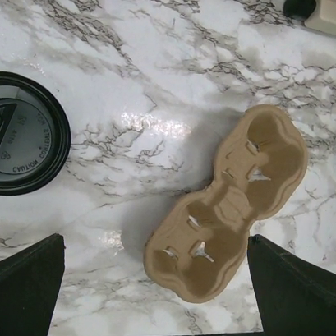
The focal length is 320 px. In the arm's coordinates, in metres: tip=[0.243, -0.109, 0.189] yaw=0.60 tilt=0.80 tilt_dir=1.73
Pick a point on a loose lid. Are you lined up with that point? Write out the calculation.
Loose lid: pixel (0, 132)
Spot straight below the gripper: (90, 193)
Gap right in the picture ~ -0.071 m
Gap up in the picture ~ 0.056 m
Picture right, in the arm's axes = (cos(yaw), sin(yaw)) = (cos(0.60), sin(0.60)) = (0.825, 0.565)
Picture up, in the arm's axes = (-sin(yaw), cos(yaw)) = (-0.565, 0.825)
Move = gap right * picture right + gap up * picture up = -0.071 * (0.825, 0.565) + 0.056 * (-0.565, 0.825) = (-0.090, 0.006) m
New position = tip + move = (0.243, -0.109) + (-0.090, 0.006) = (0.153, -0.103) m
Distance to move = sqrt((-0.090)**2 + 0.006**2) = 0.090 m
Lined up (within 0.02 m)? 0.090 >= 0.02, so no
